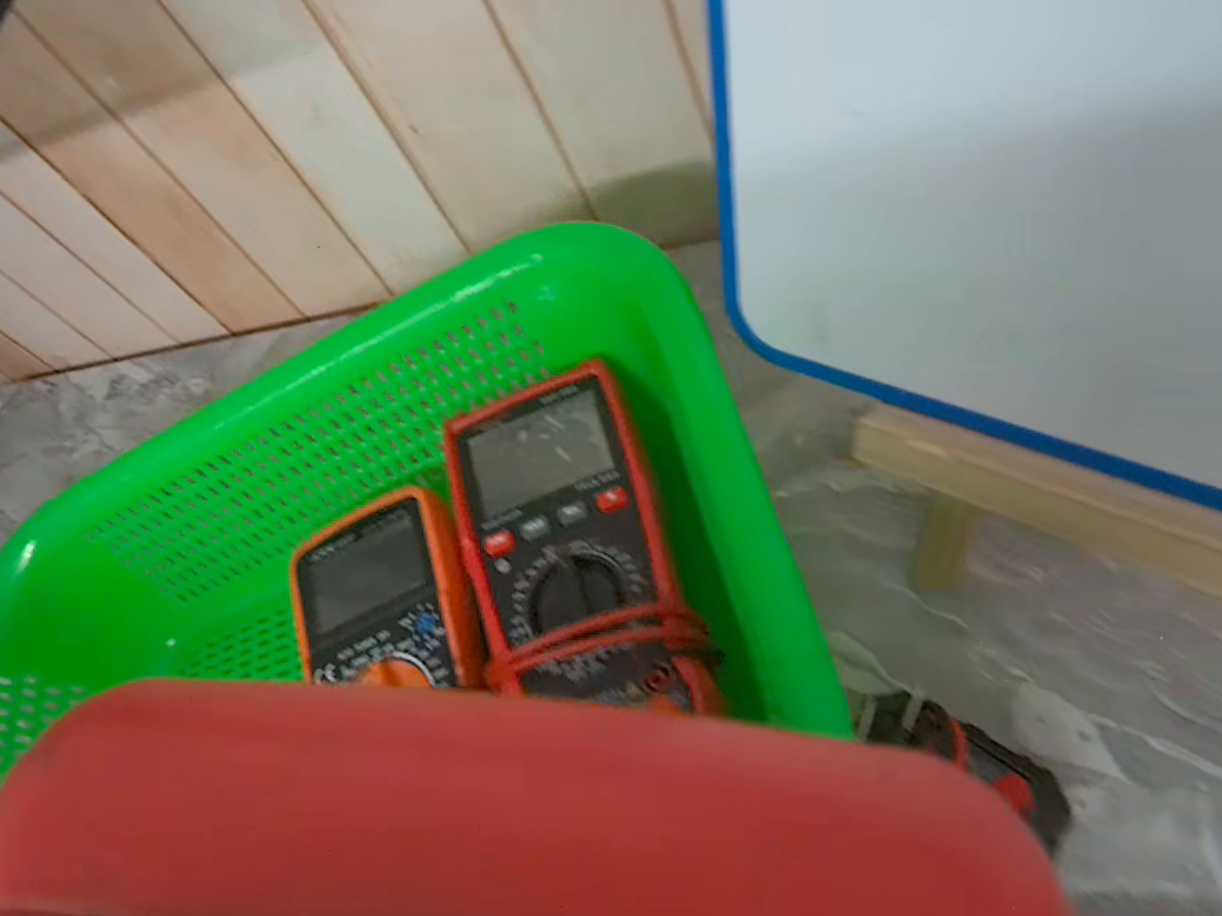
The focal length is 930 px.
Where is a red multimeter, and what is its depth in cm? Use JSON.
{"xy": [588, 622], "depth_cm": 33.0}
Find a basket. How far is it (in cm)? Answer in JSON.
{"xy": [138, 582], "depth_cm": 48.0}
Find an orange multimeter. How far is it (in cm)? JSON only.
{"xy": [377, 575], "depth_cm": 41.2}
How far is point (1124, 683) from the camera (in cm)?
30.6
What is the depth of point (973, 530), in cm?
32.3
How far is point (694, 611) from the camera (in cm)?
32.4
